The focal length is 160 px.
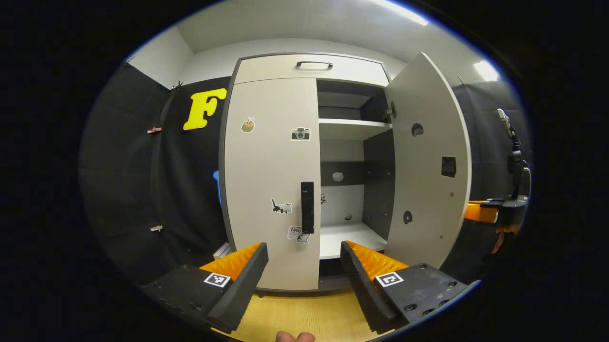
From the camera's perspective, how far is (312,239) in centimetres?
37.9

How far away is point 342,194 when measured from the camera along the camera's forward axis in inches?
27.09

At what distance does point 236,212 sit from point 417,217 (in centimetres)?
46.1

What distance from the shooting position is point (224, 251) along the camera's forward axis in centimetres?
49.3

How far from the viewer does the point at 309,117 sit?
1.201 feet

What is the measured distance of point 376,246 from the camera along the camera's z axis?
0.422 metres

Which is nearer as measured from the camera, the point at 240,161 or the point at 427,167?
the point at 427,167

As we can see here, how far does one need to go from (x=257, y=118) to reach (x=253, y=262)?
367mm

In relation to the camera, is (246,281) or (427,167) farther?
(427,167)

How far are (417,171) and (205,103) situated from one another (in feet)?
3.555

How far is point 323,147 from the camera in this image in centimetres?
67.8

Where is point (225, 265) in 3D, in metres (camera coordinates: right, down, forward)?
(-0.062, 0.083, 0.089)

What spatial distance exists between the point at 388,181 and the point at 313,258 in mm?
371

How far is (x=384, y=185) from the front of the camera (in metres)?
0.491

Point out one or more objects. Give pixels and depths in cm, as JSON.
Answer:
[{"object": "lone cabinet", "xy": [271, 180], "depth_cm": 36.7}]

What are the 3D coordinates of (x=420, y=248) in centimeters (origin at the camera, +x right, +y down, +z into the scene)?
(27.7, 20.1, 23.9)

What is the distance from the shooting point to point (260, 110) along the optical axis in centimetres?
36.1
